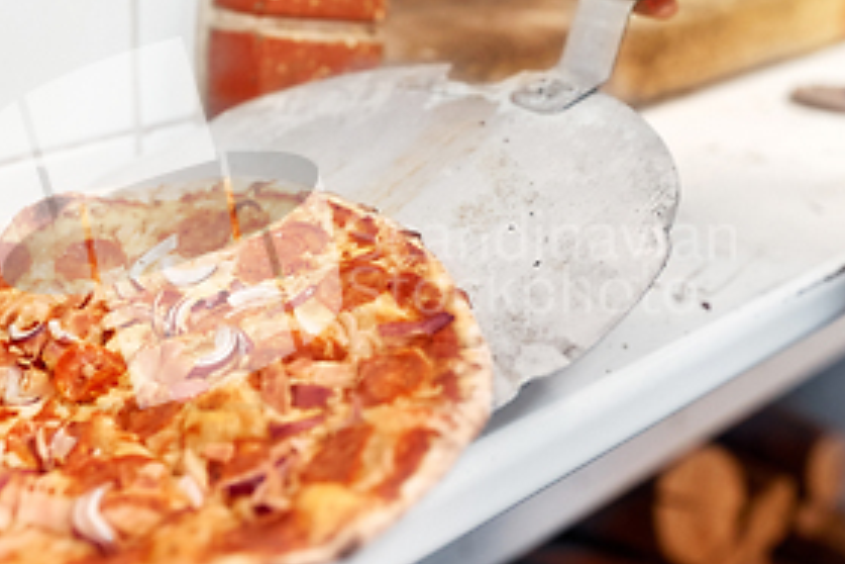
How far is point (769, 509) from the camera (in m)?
1.290
